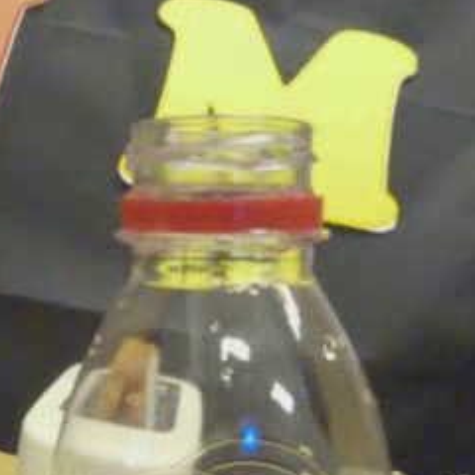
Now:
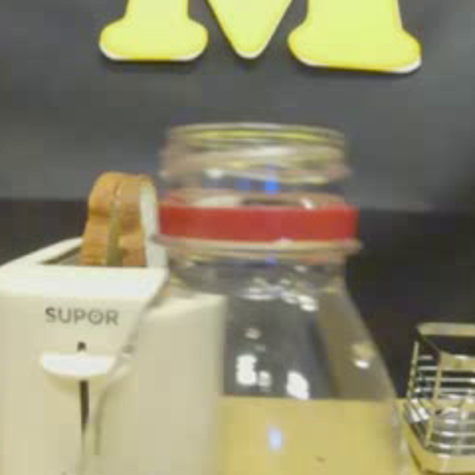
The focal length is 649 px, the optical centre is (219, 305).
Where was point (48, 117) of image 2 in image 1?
[64, 226]
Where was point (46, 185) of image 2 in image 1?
[55, 289]
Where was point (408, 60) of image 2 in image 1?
[385, 221]
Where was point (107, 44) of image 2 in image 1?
[126, 168]
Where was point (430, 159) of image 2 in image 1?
[384, 310]
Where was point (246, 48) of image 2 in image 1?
hidden
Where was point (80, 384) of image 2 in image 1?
out of view
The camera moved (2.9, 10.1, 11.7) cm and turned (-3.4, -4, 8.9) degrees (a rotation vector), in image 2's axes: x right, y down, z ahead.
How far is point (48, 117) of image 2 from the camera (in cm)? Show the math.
In image 1: (64, 226)
Lens distortion: too large to triangulate
Estimated depth ≈ 63.3 cm
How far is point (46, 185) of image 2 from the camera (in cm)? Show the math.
In image 1: (55, 289)
Lens distortion: too large to triangulate
Estimated depth ≈ 63.9 cm
